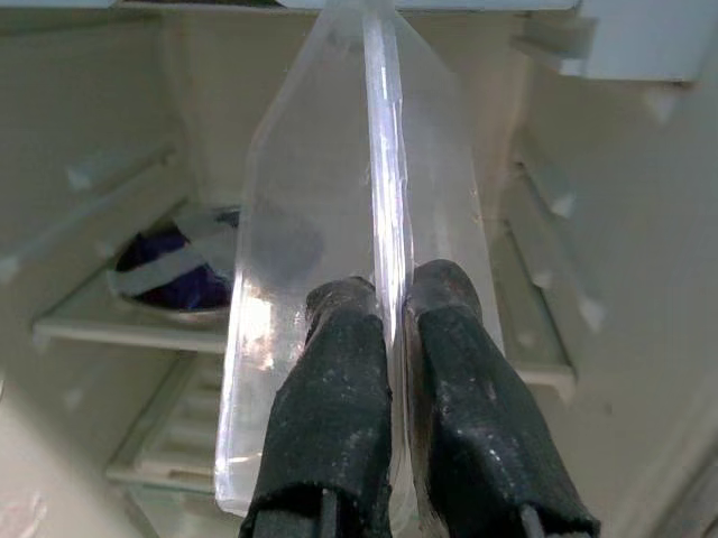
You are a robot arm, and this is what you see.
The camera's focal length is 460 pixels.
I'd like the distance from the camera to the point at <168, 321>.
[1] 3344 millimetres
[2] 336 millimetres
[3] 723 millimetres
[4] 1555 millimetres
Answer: 2
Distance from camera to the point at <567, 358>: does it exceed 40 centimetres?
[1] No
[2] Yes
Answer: 1
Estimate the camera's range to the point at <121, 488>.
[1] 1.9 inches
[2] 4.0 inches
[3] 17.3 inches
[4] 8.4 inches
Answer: 3
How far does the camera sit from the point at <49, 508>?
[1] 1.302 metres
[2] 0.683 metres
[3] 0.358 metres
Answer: 3
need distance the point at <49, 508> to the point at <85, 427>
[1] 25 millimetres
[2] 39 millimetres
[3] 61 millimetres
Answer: 3
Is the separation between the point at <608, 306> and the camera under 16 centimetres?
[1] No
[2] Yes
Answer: 1
